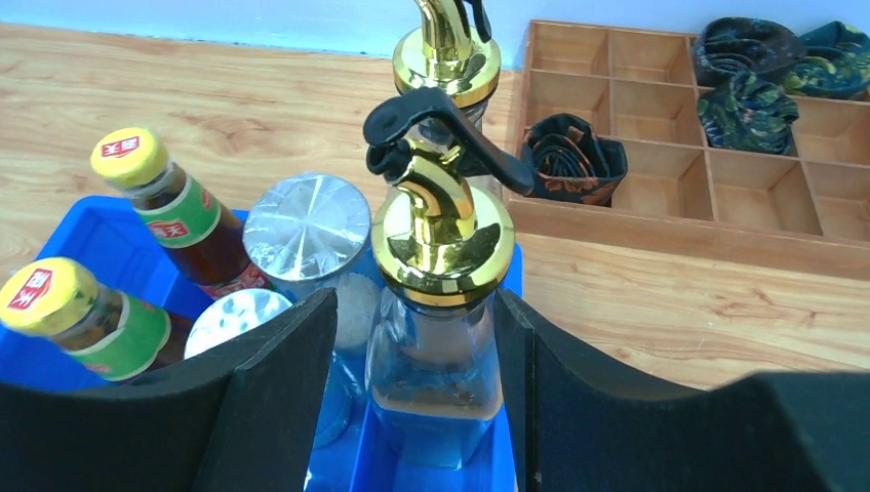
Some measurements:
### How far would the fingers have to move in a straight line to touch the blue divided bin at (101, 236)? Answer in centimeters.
33.3 cm

